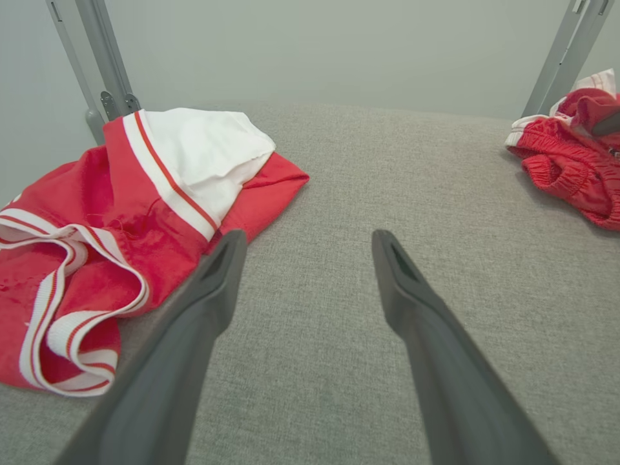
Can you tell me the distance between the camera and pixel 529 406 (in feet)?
0.529

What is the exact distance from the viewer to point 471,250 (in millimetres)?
226

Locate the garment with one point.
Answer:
(616, 175)

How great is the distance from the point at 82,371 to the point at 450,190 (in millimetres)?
287

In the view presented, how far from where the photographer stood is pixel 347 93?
2.394 feet

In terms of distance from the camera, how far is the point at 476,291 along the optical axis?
20.4cm

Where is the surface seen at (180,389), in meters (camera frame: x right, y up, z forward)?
(-0.027, -0.032, 0.064)

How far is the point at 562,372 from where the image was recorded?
172mm

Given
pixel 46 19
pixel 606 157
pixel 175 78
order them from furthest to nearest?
1. pixel 175 78
2. pixel 46 19
3. pixel 606 157

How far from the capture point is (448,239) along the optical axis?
0.234 m

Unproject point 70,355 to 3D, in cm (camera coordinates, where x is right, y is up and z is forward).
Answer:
(-10.7, -5.5, 13.6)

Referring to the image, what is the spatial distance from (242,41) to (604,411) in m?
0.802

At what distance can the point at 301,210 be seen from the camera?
0.257 metres

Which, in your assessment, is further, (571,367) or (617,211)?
(617,211)

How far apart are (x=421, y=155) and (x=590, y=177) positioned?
13.5 cm

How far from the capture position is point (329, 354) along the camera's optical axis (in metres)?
0.179

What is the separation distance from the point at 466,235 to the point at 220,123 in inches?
8.74

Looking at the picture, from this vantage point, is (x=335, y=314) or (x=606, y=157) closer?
(x=335, y=314)
